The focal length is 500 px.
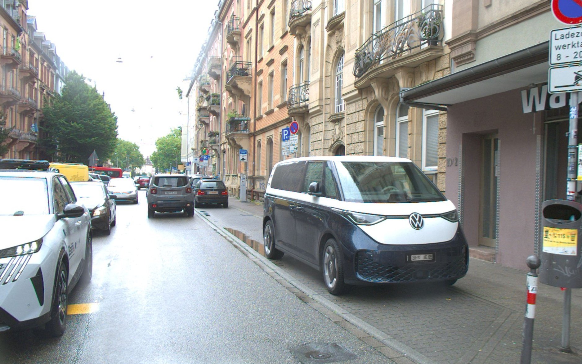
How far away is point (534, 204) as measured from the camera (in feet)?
27.1

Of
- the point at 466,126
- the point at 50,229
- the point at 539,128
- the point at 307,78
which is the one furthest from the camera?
the point at 307,78

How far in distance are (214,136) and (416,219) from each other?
149 feet

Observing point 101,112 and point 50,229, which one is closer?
point 50,229

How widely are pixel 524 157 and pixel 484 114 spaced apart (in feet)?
4.38

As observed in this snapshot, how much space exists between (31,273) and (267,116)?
79.8 feet

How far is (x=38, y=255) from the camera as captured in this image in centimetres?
454

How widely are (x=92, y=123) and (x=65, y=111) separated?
5392 millimetres

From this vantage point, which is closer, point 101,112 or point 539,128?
point 539,128

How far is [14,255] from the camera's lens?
4.46 metres

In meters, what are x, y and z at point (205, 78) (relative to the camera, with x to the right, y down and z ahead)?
(-10.36, -11.96, 60.85)

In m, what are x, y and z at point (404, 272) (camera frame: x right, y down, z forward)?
(1.50, 1.14, 6.57)

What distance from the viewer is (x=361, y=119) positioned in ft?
50.9

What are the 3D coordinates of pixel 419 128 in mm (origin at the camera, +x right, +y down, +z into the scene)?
(3211, -1272, 12497)

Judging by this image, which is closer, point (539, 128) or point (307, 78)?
point (539, 128)

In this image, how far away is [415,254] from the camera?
6.37 meters

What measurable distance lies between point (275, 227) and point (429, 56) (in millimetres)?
5238

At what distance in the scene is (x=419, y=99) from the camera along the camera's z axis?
399 inches

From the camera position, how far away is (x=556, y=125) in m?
8.04

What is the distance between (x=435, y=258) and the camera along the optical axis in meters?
6.45

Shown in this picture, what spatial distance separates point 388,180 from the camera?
881 centimetres

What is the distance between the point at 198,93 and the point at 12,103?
25.6 metres

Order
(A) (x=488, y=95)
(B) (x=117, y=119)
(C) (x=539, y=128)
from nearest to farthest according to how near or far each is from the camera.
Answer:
(C) (x=539, y=128), (A) (x=488, y=95), (B) (x=117, y=119)
